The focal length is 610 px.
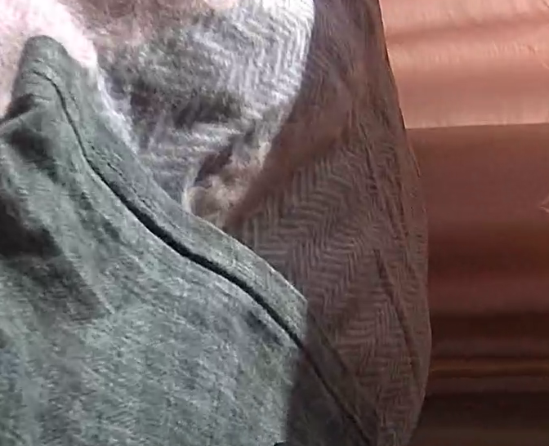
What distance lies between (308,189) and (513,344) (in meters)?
1.136

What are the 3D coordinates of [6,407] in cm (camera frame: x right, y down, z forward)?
(-4.7, 3.2, 9.8)

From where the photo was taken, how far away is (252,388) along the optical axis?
0.651 ft

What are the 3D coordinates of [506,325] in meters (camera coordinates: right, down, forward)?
(0.519, 0.207, 1.279)

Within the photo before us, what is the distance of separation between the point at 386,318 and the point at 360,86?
6.79 inches

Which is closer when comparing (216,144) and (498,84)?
(216,144)

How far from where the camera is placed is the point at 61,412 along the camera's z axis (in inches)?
4.88

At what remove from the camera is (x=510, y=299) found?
1.249 metres

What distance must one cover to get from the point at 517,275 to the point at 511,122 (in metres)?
0.323

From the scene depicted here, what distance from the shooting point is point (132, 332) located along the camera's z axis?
157mm

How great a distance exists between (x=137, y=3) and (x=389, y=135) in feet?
1.054

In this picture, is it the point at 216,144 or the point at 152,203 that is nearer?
the point at 152,203

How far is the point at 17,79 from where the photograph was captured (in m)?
0.143

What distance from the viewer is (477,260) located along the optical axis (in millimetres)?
1231

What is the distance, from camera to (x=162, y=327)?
16.8 cm

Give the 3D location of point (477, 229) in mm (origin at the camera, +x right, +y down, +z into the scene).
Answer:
(413, 2, 1199)

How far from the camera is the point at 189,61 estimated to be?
226 millimetres

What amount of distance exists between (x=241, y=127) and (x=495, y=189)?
1009 millimetres

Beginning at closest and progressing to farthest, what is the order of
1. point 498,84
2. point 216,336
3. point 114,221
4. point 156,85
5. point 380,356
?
point 114,221 → point 216,336 → point 156,85 → point 380,356 → point 498,84

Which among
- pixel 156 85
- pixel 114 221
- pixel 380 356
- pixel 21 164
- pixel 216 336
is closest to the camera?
pixel 21 164

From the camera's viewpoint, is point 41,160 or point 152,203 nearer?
point 41,160

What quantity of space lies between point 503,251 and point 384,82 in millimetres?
793

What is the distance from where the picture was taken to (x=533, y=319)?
1.253 metres
